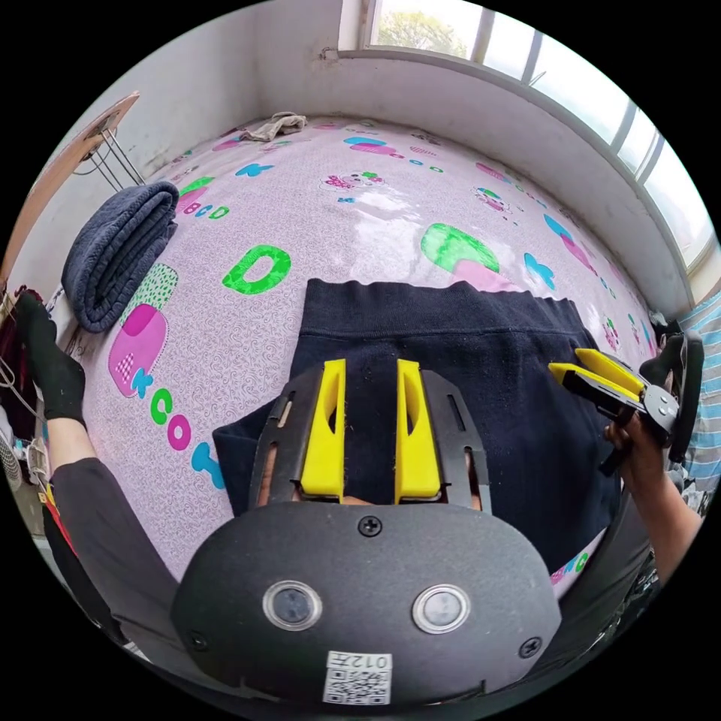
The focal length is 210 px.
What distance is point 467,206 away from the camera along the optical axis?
33.8cm

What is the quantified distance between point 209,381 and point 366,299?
188 millimetres

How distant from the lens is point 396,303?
222 mm

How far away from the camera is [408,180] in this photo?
0.349 meters

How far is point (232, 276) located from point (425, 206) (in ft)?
1.125

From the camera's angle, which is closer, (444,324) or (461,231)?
(444,324)

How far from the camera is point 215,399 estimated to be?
177 millimetres

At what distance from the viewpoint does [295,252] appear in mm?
246

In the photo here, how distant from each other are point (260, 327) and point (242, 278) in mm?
85

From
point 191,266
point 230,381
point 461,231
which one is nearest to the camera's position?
point 230,381

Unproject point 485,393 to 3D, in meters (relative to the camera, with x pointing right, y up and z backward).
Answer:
(0.124, -0.028, -0.193)

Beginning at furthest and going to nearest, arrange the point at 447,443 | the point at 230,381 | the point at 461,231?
the point at 461,231, the point at 230,381, the point at 447,443

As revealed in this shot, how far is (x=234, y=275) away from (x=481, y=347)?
0.310 metres

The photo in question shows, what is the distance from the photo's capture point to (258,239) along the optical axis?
0.254 metres

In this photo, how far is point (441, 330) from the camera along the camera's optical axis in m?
0.206

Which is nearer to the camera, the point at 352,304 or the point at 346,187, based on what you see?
the point at 352,304

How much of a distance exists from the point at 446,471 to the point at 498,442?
0.154m

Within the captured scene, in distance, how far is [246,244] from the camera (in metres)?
0.249

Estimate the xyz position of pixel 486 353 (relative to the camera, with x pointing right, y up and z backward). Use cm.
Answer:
(13.0, 1.3, -20.3)

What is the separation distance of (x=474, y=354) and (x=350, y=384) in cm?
13.0

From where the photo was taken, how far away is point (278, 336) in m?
0.206

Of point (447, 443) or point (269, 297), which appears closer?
point (447, 443)

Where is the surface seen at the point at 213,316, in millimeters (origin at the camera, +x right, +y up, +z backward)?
(-178, 57, -209)
